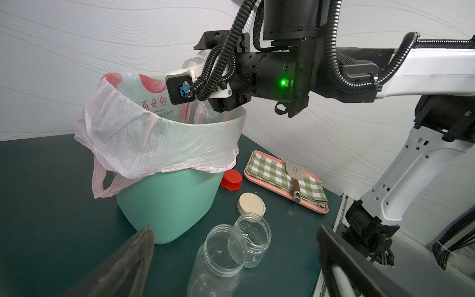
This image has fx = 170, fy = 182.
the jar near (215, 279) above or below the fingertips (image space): below
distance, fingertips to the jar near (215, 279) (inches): 6.6
